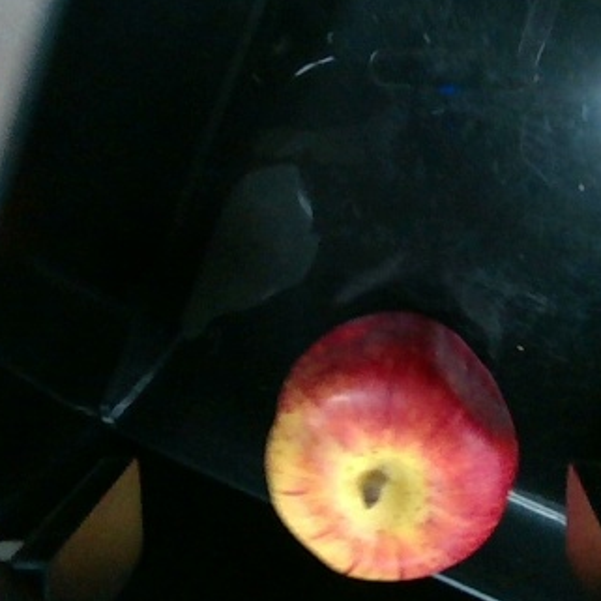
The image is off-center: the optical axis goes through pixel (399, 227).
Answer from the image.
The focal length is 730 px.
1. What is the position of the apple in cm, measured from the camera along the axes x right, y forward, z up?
(-0.2, 18.4, -5.8)
